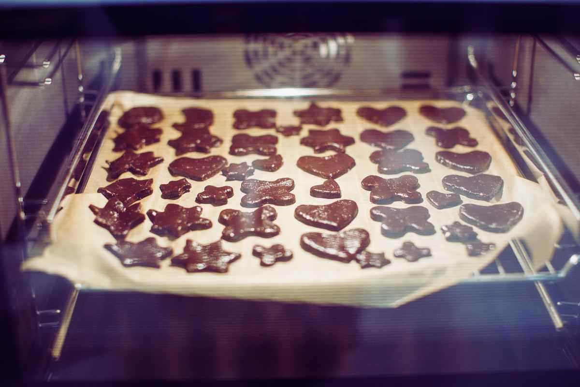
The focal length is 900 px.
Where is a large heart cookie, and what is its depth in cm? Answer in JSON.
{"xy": [336, 244], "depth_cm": 80.9}
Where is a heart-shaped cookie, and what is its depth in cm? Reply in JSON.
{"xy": [492, 215], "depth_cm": 84.8}
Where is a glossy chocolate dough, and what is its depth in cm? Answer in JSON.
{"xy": [205, 258], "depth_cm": 79.2}
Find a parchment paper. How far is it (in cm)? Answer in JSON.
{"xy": [303, 266], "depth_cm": 79.1}
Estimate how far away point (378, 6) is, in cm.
63.7
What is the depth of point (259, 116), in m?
1.043
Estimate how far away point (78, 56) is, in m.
1.026
